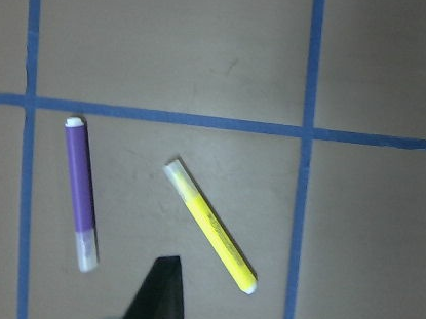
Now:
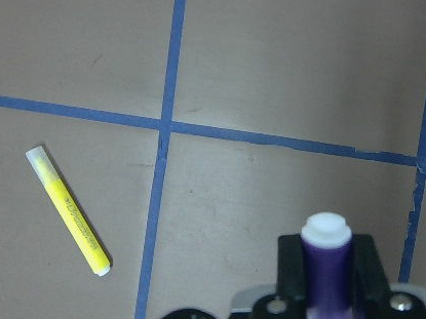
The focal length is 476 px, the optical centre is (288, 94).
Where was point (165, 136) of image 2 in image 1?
[307, 145]
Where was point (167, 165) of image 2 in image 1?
[310, 175]
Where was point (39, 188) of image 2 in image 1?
[176, 203]
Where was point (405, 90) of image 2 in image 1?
out of view
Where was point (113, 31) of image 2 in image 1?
[250, 36]
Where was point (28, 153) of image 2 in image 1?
[165, 168]
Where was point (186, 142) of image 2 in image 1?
[329, 149]
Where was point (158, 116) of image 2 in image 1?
[299, 123]
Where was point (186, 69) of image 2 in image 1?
[328, 73]
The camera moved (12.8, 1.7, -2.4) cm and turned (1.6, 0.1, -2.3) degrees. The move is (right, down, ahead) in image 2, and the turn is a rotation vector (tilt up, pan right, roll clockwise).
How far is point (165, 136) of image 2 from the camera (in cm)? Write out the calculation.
Same point in image 1: (307, 145)
Lens distortion: small
Corrected for the turn = (307, 145) rotated by (-1.6, -0.1, 2.3) degrees = (304, 159)
Parallax in x = 304 − 165 = 139 px
Pixels from centre = 304 − 288 = 16 px
Depth = (focal length × move right − pixels from centre × move ahead) ÷ parallax = (476 × 12.8 − 16 × (-2.4)) ÷ 139 = (6092.8 − (-38.4)) ÷ 139 = 6131.2 ÷ 139 = 44.1 cm
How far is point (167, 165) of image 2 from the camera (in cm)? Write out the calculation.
Same point in image 1: (310, 175)
Lens distortion: small
Corrected for the turn = (310, 175) rotated by (-1.6, -0.1, 2.3) degrees = (306, 190)
Parallax in x = 306 − 167 = 139 px
Pixels from centre = 306 − 288 = 18 px
Depth = (focal length × move right − pixels from centre × move ahead) ÷ parallax = (476 × 12.8 − 18 × (-2.4)) ÷ 139 = (6092.8 − (-43.2)) ÷ 139 = 6136 ÷ 139 = 44.1 cm
